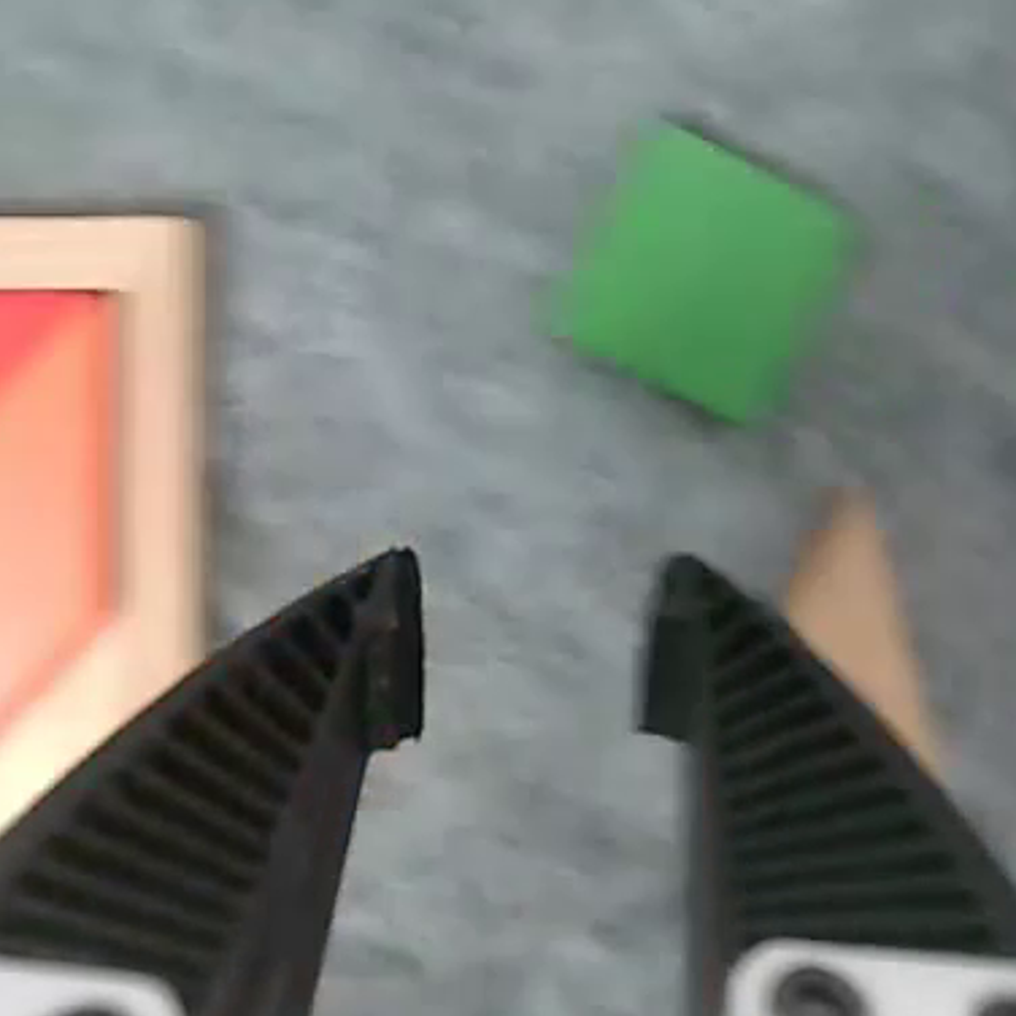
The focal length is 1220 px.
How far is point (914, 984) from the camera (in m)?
0.073
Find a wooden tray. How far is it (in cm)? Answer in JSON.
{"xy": [171, 428], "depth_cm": 18.0}
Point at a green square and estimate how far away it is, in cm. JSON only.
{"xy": [703, 274], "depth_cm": 18.7}
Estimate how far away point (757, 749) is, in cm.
10.0
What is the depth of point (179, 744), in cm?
9.7
